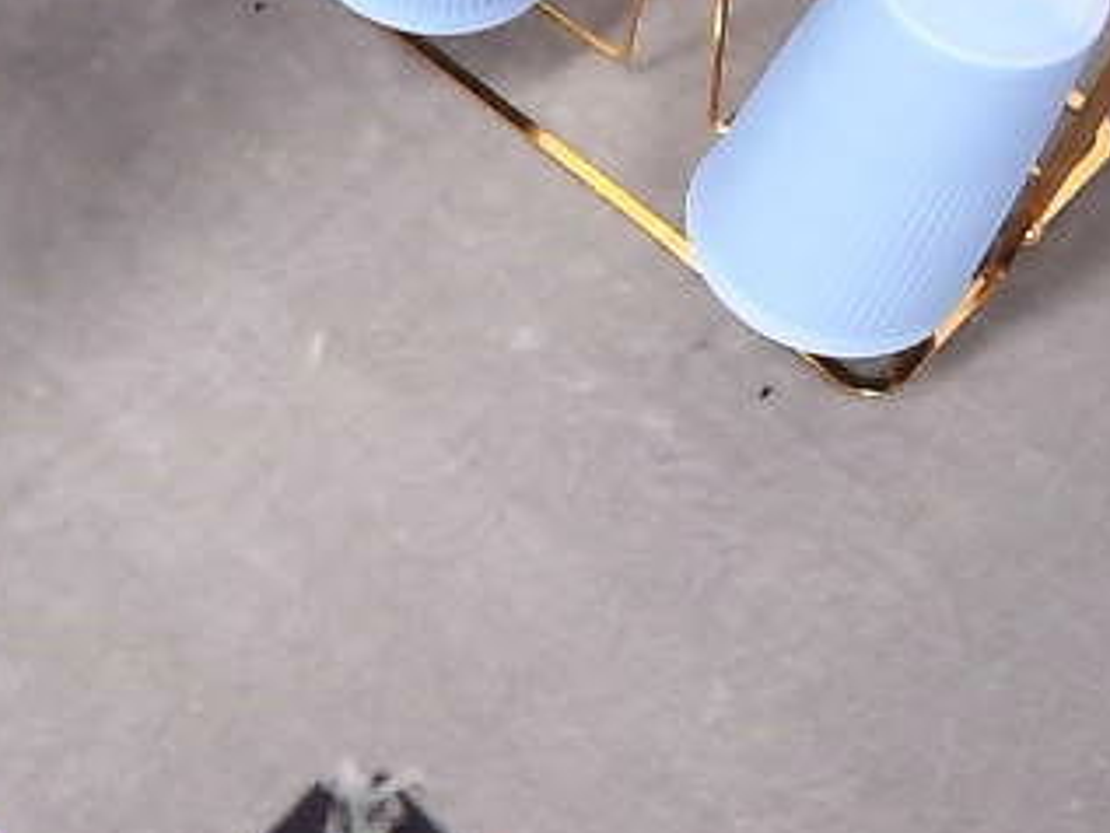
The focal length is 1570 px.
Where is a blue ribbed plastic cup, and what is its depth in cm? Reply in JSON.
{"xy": [852, 197], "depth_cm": 38.4}
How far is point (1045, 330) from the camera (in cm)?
47.9
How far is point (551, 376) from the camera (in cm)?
48.2
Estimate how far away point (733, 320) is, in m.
0.486
